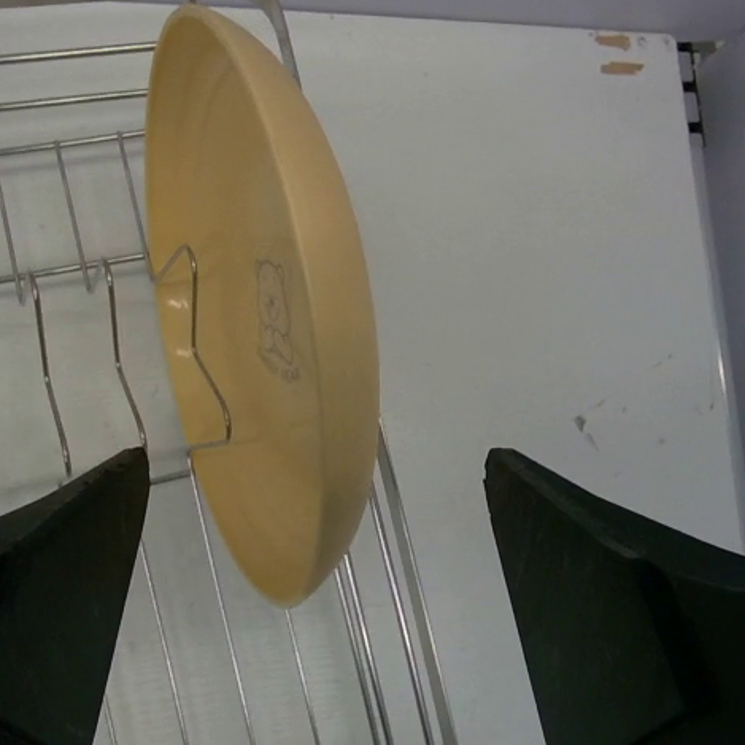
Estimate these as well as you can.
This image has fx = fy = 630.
On which side, left or right, of the fingers is the dish rack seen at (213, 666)?
A: left B: right

A

How far does the hand have to reach forward to get level with the dish rack?

1.5 cm.

Which way must you shift to be aligned with the tan plate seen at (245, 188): left or right?
A: right B: left

B

How far in front of the tool tip does the tan plate sit along the gripper's pointing direction, ignoring sideways offset?
A: 11.1 cm B: 18.2 cm

A

